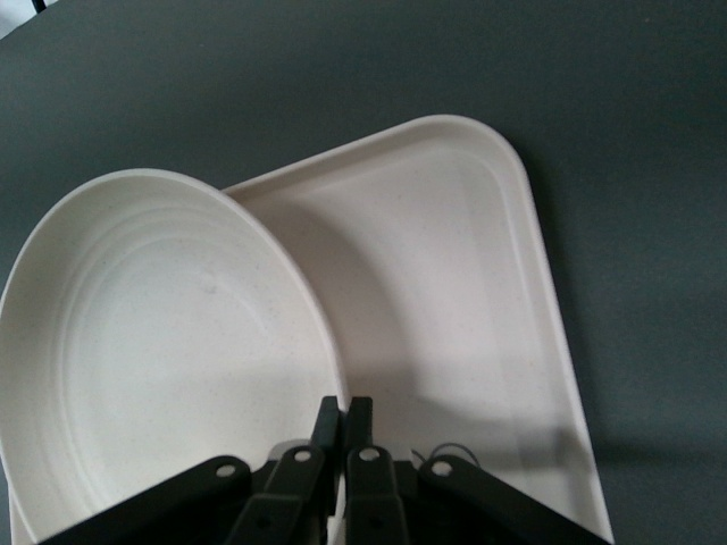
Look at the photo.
[request] What's the depth of the spot at [540, 410] in this frame?
[reply] 150 mm
[request] As seen in the photo, which lies farther from the camera: the spot at [157, 86] or the spot at [444, 75]?
[reply] the spot at [157, 86]
[request] For this image, determine the depth of the spot at [458, 262].
[reply] 163 mm
[request] Where along the depth axis is the spot at [168, 327], counting from the camera?
[reply] 187 mm
[request] If I'm looking through this camera, how far away is the spot at [329, 67]?
[reply] 193 mm
[request] How far do you reckon the spot at [157, 86] is from the spot at [168, 327]?
[reply] 133 mm
[request] Estimate depth: the spot at [244, 251].
[reply] 180 mm
[request] Tell me the distance between the spot at [244, 251] and the spot at [458, 262].
[reply] 86 mm
